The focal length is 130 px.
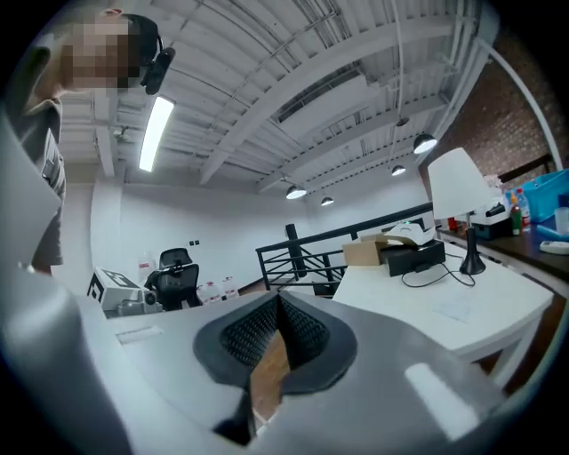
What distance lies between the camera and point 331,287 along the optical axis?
3.91m

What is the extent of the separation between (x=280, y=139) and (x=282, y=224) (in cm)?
294.9

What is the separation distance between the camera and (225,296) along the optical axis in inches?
98.80

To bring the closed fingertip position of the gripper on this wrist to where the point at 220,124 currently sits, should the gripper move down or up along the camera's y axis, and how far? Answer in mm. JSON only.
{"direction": "up", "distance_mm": 1676}

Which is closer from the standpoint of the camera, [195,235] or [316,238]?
[316,238]

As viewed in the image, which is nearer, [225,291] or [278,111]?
[278,111]

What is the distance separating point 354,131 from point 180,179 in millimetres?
3987

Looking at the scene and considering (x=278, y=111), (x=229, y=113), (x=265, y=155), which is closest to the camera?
(x=229, y=113)

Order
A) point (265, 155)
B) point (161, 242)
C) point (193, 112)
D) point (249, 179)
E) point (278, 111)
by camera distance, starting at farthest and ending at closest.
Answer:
1. point (249, 179)
2. point (265, 155)
3. point (161, 242)
4. point (278, 111)
5. point (193, 112)

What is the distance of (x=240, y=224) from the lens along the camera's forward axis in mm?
3549

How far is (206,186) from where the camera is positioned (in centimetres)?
298.2

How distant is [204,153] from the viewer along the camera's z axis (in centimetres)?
231.8

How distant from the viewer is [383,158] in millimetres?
3602

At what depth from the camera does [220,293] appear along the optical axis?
2.42 m

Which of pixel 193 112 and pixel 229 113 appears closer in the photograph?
pixel 193 112

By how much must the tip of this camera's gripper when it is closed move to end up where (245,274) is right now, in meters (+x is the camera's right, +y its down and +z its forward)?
(-0.905, 1.237, 3.221)

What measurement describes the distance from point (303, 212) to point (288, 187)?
60.20 inches

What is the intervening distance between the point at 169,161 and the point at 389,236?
11.220ft

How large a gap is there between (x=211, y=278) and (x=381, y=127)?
493.2cm

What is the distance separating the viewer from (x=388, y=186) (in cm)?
422.8

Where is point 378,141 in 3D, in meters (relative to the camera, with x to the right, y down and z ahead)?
(2.898, -2.471, 3.117)

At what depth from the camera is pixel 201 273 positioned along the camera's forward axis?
2.51 m

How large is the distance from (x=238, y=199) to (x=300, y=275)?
2.59 m

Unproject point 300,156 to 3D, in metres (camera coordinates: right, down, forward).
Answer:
(0.502, -1.781, 3.295)

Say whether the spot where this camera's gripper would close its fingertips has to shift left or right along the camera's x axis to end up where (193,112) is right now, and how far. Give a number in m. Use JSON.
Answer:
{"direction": "left", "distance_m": 1.233}

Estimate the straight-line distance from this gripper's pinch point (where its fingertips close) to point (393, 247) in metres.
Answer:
0.74

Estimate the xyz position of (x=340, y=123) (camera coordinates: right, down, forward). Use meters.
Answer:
(1.281, -2.151, 2.341)
